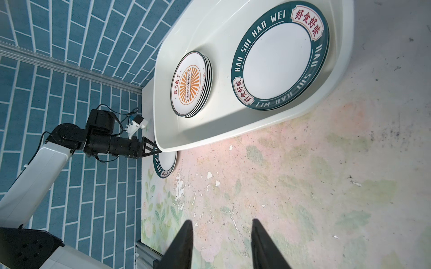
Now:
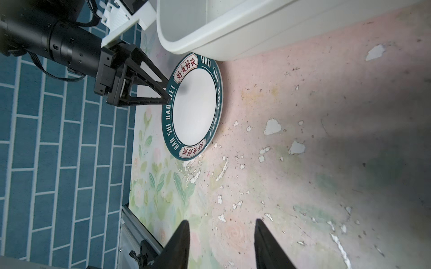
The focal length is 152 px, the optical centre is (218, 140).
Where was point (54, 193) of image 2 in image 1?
[89, 237]
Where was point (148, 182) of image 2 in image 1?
[155, 217]
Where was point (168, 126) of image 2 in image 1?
[164, 177]
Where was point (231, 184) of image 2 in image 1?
[198, 205]
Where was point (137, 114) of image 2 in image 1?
[142, 170]
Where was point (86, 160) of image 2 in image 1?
[110, 210]
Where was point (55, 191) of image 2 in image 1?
[90, 236]
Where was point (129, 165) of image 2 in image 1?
[139, 208]
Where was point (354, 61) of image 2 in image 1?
[227, 149]
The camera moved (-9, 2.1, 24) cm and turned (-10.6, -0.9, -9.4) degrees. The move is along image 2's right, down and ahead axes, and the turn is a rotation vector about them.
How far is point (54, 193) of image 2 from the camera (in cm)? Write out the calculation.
Same point in image 1: (89, 237)
Lens distortion: small, but non-square pixels can throw off triangulation
Depth ≈ 42.1 cm
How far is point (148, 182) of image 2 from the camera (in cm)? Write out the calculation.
Same point in image 1: (155, 217)
Lens distortion: small, but non-square pixels can throw off triangulation
Depth ≈ 40.4 cm
